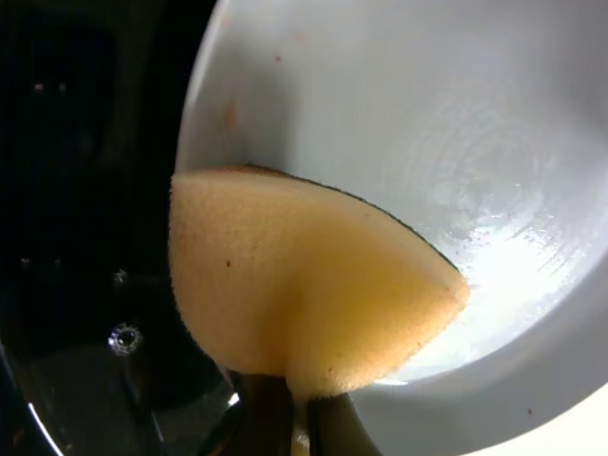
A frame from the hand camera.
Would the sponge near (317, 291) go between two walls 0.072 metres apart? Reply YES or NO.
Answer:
YES
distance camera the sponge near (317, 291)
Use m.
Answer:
Close to 0.075 metres.
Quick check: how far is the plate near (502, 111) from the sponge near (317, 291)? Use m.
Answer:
I get 0.093 metres.
